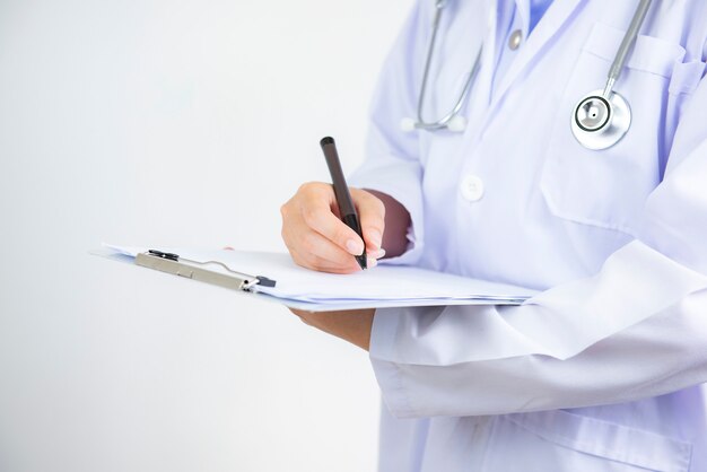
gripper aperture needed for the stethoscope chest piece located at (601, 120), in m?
0.045 m

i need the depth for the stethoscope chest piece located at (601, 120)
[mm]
903 mm

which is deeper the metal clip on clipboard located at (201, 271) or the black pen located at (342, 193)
the black pen

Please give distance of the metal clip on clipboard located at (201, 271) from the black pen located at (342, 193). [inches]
7.4 in

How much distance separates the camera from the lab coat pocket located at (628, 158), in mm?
902 mm

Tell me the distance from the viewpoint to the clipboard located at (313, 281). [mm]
822 mm

